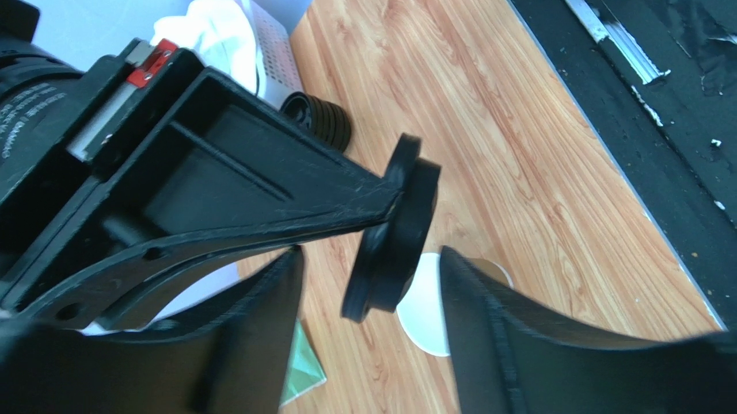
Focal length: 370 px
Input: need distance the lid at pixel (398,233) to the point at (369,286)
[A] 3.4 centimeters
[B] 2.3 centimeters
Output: [B] 2.3 centimeters
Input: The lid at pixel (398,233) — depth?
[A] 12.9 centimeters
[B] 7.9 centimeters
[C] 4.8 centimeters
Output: [A] 12.9 centimeters
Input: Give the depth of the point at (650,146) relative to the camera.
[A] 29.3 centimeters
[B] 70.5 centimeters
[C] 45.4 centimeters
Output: [A] 29.3 centimeters
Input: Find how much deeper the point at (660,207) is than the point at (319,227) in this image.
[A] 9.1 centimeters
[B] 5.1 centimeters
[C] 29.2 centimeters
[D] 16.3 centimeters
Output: [D] 16.3 centimeters
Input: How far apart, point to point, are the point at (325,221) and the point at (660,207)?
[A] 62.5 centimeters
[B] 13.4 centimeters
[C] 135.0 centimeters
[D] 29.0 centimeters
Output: [D] 29.0 centimeters
